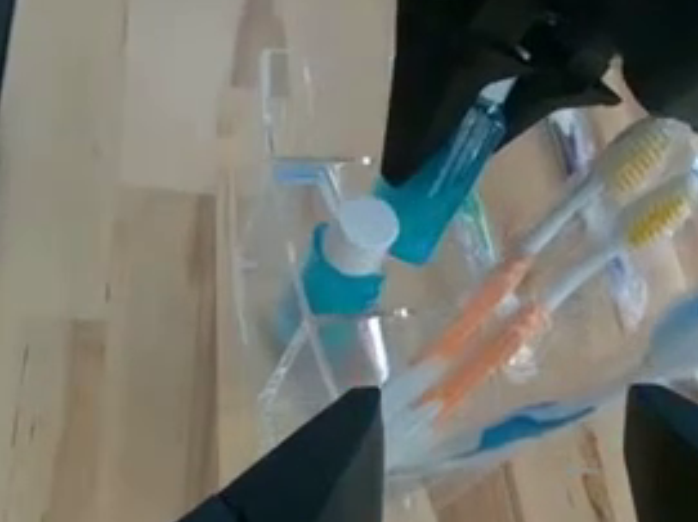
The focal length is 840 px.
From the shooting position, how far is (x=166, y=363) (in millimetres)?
344

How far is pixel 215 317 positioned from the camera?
36.2cm

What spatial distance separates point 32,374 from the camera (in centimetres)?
32.6

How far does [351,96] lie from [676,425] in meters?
0.389

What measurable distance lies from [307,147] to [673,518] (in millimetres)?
357

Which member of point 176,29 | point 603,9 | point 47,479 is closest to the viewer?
point 603,9

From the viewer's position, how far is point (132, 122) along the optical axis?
0.403 m

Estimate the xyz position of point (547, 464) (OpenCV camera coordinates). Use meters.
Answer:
(0.091, 0.093, 0.371)

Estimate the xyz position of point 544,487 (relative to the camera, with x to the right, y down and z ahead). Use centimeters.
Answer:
(8.8, 10.2, 36.4)

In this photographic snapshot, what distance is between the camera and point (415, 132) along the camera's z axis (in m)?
0.294

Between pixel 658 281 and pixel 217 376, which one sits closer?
pixel 217 376

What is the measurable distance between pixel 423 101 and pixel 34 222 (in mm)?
176

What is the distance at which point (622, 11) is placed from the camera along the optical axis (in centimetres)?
24.5

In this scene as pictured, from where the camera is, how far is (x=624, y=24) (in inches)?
9.65

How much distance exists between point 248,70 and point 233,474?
217 mm

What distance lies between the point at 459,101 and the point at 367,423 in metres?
0.210

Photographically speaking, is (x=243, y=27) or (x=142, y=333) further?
(x=243, y=27)

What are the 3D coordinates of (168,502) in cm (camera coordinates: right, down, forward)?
(-6.6, 9.0, 31.5)

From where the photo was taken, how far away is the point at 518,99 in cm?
30.2

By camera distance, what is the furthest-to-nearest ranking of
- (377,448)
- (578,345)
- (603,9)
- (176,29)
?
(176,29) > (578,345) > (603,9) > (377,448)

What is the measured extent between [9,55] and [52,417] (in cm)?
18.1

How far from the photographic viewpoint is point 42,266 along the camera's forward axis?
351mm

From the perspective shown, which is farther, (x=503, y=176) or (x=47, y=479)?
(x=503, y=176)
